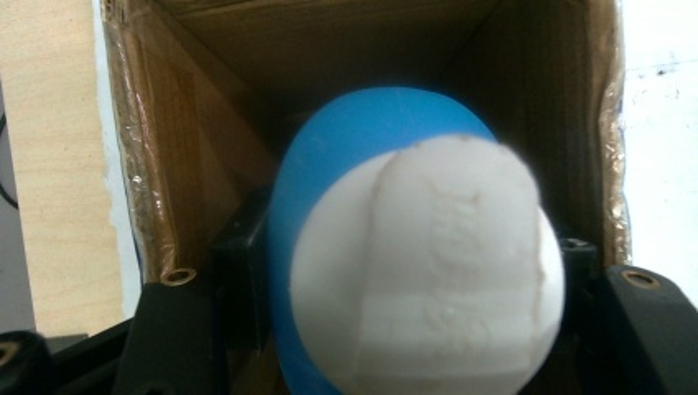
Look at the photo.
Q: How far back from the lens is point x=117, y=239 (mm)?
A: I'd say 257 millimetres.
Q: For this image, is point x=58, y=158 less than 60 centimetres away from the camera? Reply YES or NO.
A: YES
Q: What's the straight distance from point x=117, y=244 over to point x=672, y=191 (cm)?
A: I'd say 38.1 centimetres.
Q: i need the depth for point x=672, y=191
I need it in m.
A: Estimated at 0.230 metres.
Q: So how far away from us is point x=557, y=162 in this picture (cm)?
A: I'd say 8.8 centimetres.
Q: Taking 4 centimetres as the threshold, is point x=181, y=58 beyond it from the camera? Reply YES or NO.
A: YES
